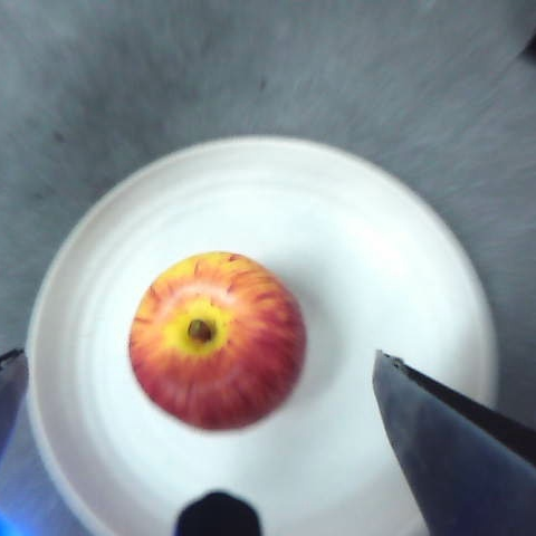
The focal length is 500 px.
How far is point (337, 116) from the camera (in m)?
0.278
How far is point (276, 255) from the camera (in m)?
0.257
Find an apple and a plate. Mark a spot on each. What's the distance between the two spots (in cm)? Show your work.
Apple: pixel (217, 336), depth ~ 17.8 cm
Plate: pixel (382, 257), depth ~ 24.1 cm
Gap across the image ~ 8.5 cm
Depth gap = 24.1 - 17.8 = 6.3 cm
Distance = sqrt(gap across the image**2 + depth gap**2) = sqrt(8.5**2 + 6.3**2) = 10.6 cm
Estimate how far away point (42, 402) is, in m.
0.226
